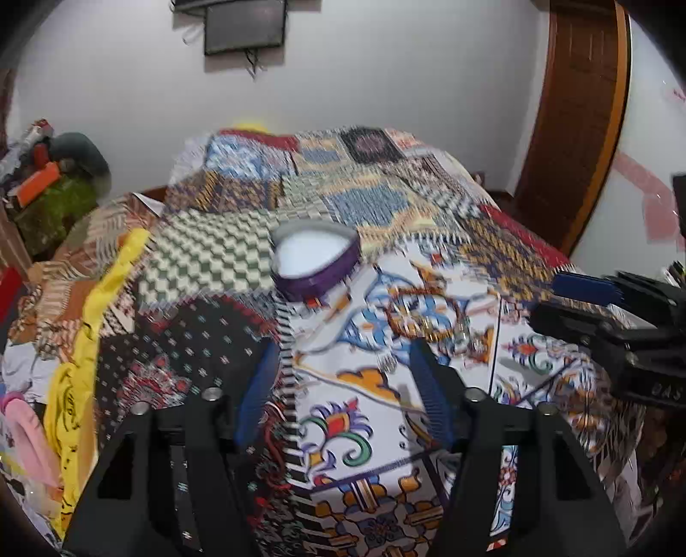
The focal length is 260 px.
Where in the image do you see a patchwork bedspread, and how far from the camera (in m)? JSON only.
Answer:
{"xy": [240, 253], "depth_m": 0.307}

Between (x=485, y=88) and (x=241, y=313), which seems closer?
(x=241, y=313)

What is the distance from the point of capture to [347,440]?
4.69 inches

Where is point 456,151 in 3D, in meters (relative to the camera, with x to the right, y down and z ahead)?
(0.784, -0.867, 1.583)

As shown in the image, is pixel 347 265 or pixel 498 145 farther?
pixel 498 145

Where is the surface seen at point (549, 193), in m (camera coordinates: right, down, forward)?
(1.521, -0.610, 1.455)

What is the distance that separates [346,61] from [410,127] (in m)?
0.571

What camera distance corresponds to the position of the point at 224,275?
27.8 cm

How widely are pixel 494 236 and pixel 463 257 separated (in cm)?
11.9

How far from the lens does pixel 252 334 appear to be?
220mm

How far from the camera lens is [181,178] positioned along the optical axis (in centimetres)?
46.7

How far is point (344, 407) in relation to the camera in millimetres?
139

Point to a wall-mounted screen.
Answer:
(244, 25)

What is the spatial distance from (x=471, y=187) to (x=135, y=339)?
29.07 inches

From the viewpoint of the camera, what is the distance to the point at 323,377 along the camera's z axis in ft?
0.537

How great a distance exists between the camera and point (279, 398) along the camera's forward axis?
0.168 m

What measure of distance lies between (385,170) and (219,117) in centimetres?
109.0

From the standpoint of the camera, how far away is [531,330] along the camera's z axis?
17.0cm

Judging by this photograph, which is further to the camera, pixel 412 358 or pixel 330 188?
pixel 330 188
